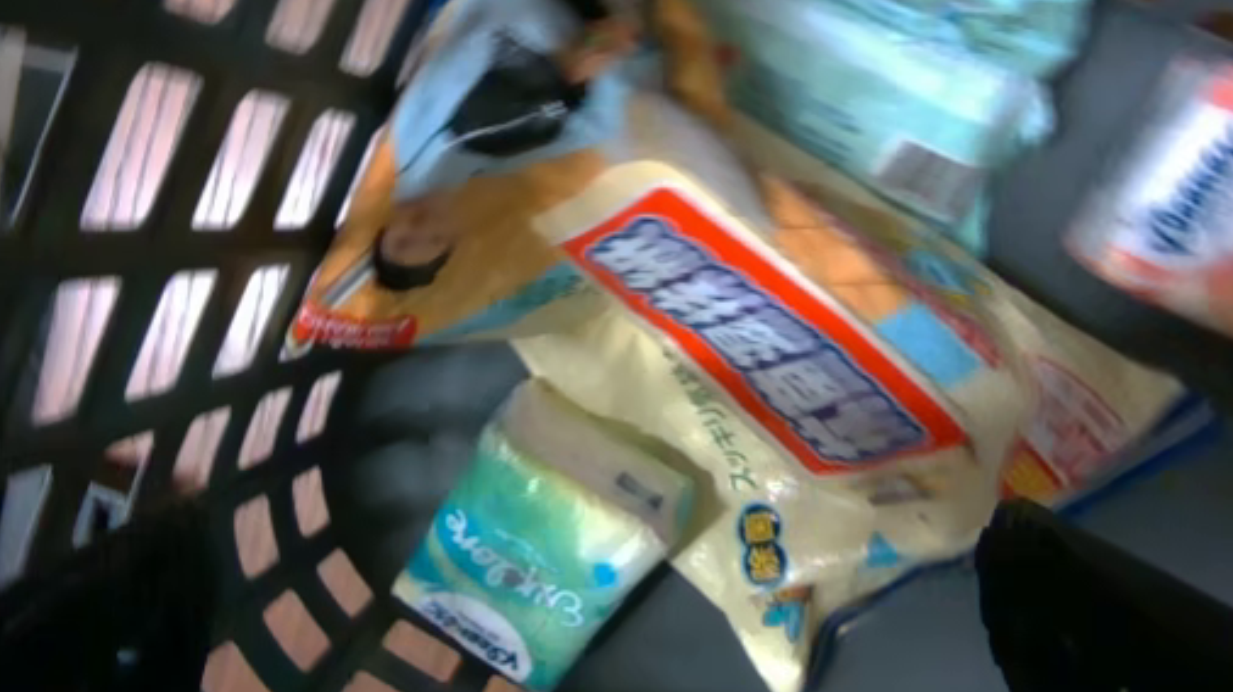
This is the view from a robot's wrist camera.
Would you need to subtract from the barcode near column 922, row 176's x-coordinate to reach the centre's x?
yes
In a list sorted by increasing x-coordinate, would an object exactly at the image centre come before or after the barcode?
before
